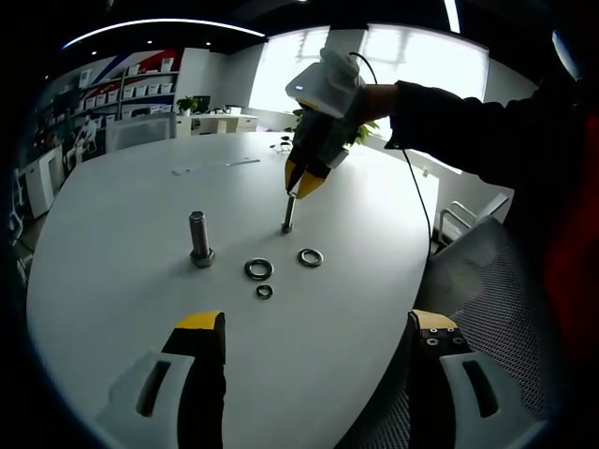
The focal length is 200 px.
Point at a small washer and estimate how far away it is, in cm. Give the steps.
Location: (304, 252)
Endpoints: (299, 258), (323, 258)
Apparent size = 323 - 299 = 24 px
True size ≈ 3.6 cm
Distance from the camera = focal length × true size / apparent size = 200 × 3.6 / 24 = 30.0 cm
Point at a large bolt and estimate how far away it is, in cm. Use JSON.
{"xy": [202, 254], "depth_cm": 21.3}
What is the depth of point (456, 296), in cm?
21.6
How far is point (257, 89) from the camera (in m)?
3.498
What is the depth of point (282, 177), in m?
0.545
